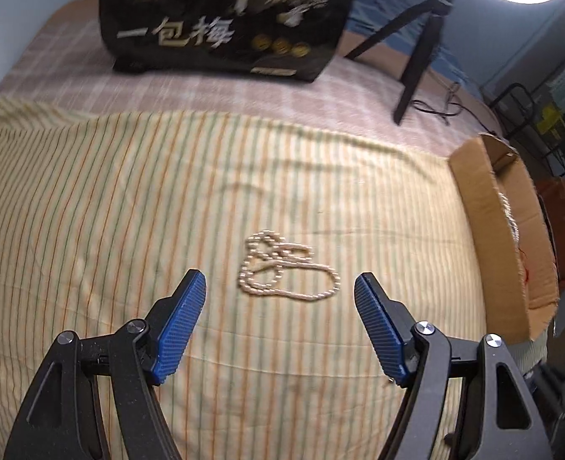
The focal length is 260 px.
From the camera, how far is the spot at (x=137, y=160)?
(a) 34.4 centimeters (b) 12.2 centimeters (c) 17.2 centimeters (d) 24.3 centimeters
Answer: (c)
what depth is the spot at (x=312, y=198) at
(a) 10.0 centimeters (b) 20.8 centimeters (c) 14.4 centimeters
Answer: (b)
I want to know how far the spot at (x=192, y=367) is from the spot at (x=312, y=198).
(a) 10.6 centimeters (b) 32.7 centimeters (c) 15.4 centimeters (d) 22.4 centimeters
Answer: (c)
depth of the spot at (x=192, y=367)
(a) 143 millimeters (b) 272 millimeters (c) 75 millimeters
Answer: (a)
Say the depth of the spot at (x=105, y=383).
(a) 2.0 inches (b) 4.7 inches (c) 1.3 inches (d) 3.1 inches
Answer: (b)
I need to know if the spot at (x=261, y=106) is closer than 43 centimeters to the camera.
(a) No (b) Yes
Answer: (b)
